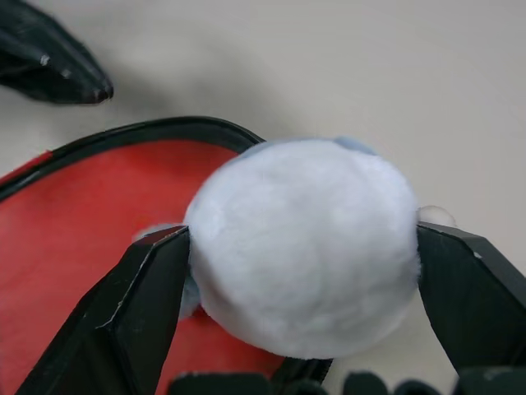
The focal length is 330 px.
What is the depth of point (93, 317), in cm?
5.9
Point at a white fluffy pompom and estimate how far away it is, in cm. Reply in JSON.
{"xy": [304, 248], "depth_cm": 8.1}
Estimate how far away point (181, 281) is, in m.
0.088
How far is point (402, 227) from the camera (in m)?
0.085
